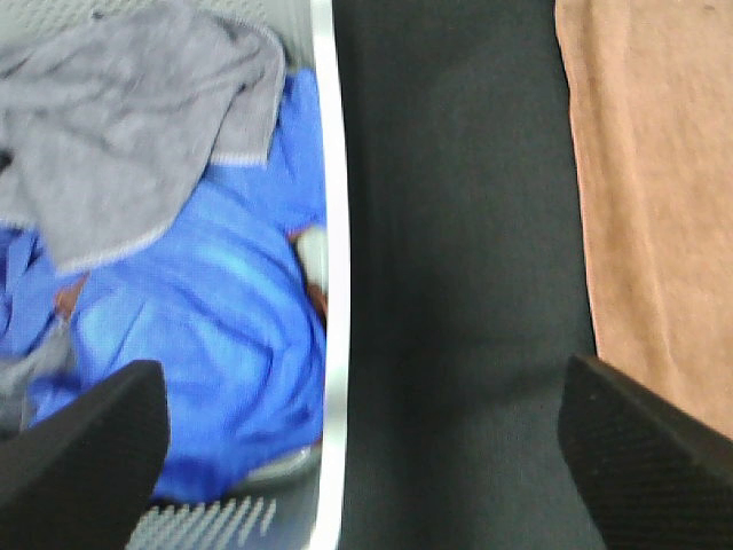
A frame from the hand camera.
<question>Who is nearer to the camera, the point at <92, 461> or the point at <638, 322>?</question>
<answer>Between the point at <92, 461> and the point at <638, 322>, the lens is nearest to the point at <92, 461>.</answer>
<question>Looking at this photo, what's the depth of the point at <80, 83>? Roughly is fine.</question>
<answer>The camera is separated from the point at <80, 83> by 0.40 m.</answer>
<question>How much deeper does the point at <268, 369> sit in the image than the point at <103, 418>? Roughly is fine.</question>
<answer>Subtracting the depth of the point at <103, 418> from that of the point at <268, 369> gives 0.29 m.</answer>
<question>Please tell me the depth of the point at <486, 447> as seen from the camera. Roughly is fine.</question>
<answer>The point at <486, 447> has a depth from the camera of 0.42 m.</answer>
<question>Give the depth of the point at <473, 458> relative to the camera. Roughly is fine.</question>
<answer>The point at <473, 458> lies at roughly 0.42 m from the camera.</answer>
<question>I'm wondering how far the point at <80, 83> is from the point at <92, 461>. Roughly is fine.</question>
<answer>The point at <92, 461> and the point at <80, 83> sit about 0.38 m from each other.</answer>
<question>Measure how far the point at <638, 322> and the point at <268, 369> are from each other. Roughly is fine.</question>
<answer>The 3D distance between the point at <638, 322> and the point at <268, 369> comes to 0.28 m.</answer>
